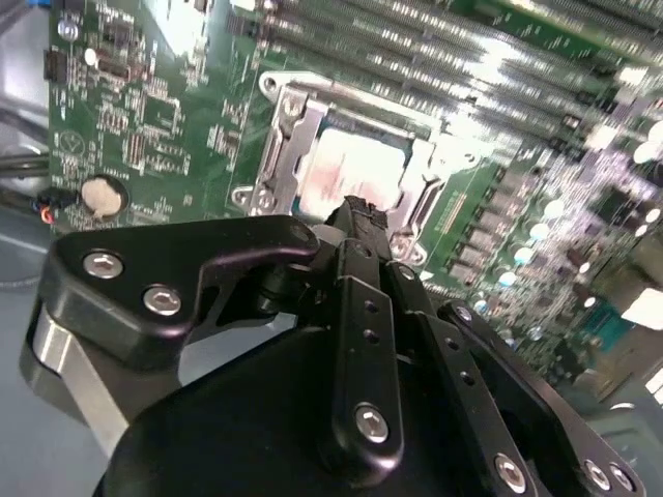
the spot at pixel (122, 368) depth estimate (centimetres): 7
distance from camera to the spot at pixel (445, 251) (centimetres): 21
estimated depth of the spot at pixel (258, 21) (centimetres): 16
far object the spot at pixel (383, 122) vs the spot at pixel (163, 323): spot at pixel (383, 122)
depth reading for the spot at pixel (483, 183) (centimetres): 19
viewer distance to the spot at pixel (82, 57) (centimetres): 18
